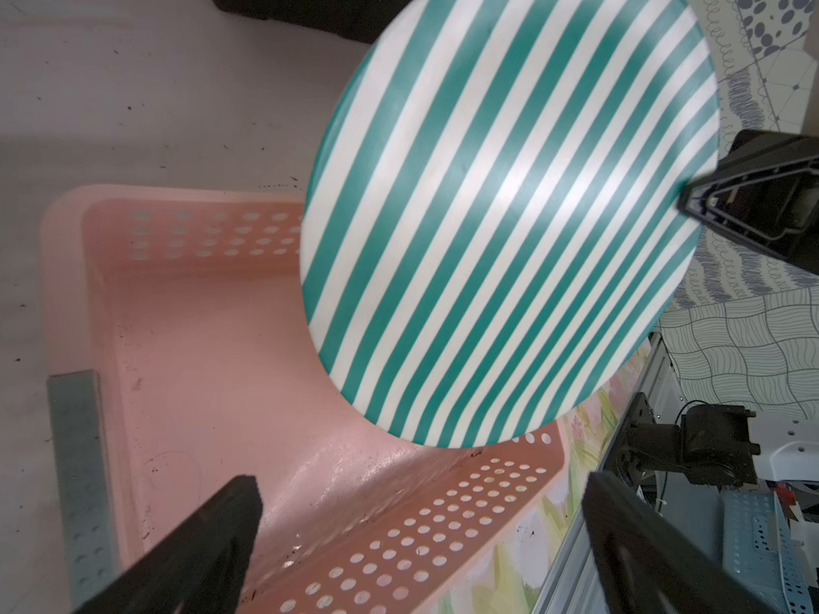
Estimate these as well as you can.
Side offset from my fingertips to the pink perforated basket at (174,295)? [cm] left: 14.7cm
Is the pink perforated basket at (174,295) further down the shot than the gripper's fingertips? no
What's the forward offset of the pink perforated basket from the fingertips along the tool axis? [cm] 12.1cm
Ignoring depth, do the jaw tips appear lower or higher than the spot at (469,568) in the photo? higher
